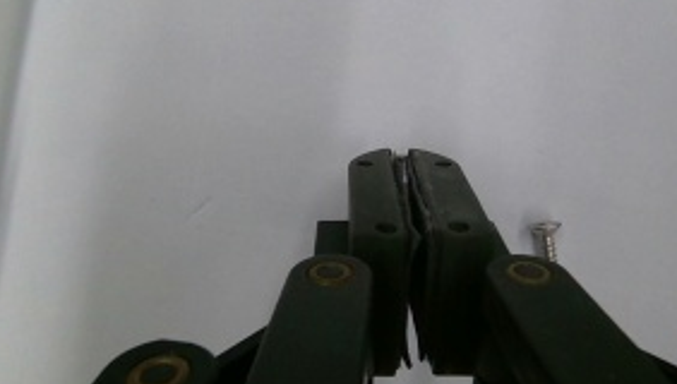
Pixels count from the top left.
Is the spot at (486, 238) nearer the camera than the spot at (190, 322) is? Yes or no?
=> yes
What's the distance to the spot at (97, 358) from the camera position?
=> About 0.122 m.
The spot at (505, 337): more than 0.2 m from the lens or not? Yes or no?
=> no
Tell me the distance from the viewpoint to the spot at (231, 133).
=> The depth is 0.123 m.
Give me the depth of the spot at (615, 30).
=> Maybe 0.120 m.
